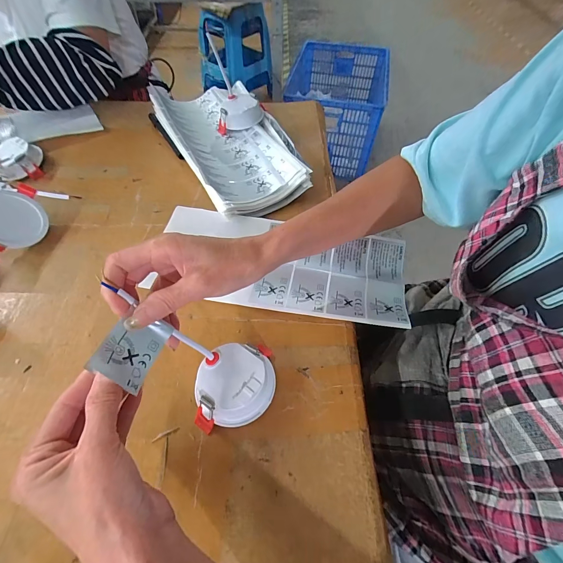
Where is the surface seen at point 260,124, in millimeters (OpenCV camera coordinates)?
(-35, -254, 495)

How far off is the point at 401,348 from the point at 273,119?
392 millimetres

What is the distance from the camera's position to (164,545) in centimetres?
17.2

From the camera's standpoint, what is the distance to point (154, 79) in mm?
802

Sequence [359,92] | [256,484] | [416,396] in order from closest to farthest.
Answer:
[256,484], [416,396], [359,92]

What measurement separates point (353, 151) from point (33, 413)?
1.671 metres

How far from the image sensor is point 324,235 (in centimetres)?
29.9

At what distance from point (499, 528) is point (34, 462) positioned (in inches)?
11.82

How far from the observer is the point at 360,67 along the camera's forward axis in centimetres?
190.4

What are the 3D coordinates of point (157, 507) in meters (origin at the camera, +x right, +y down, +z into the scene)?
(-0.073, 0.131, 0.185)

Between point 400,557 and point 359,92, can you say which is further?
point 359,92

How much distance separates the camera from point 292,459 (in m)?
0.263

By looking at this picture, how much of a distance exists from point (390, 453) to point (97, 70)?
28.33 inches

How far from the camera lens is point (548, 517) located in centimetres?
18.4

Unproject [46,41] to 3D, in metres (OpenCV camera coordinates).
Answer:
(-0.382, -0.391, 0.482)

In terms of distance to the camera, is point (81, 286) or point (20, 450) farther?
point (81, 286)

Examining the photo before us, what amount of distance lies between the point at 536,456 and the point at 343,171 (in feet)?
5.600

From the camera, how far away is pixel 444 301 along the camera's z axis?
1.346 feet

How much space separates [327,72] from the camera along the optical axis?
198.1 cm

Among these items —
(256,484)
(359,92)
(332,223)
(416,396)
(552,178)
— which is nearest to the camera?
(552,178)

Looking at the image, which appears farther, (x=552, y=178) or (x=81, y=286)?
(x=81, y=286)

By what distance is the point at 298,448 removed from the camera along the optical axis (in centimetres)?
26.7

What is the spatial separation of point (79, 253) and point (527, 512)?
1.545 ft
